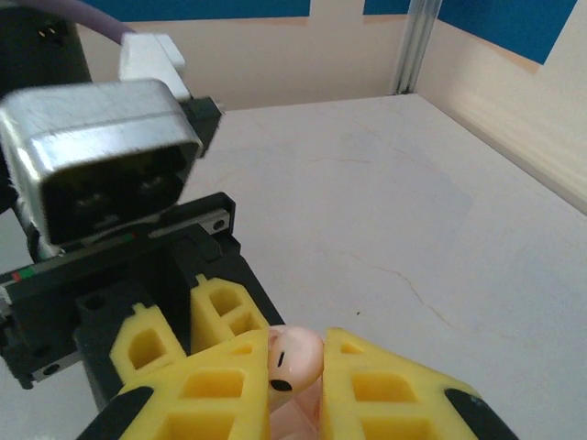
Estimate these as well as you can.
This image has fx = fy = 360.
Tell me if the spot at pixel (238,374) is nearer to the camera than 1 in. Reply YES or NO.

NO

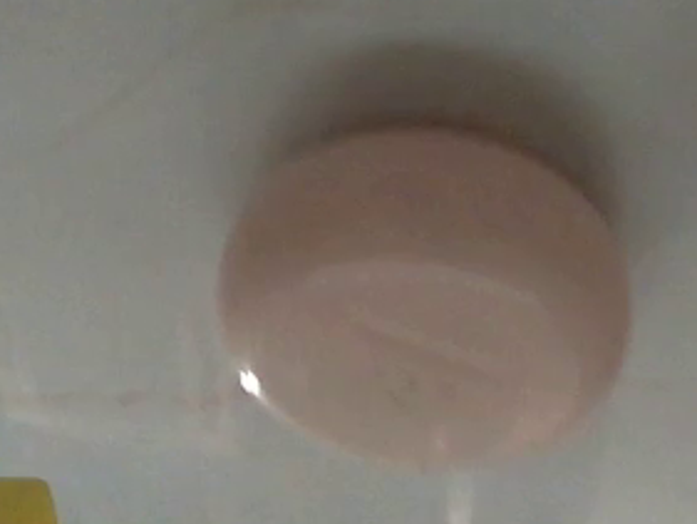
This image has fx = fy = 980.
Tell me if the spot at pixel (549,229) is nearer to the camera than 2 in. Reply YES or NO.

NO

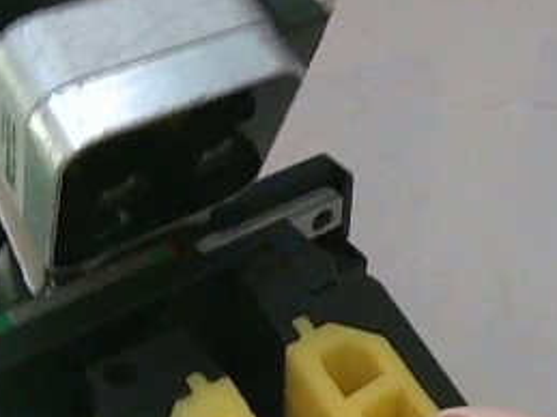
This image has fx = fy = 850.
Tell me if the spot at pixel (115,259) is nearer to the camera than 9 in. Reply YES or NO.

YES

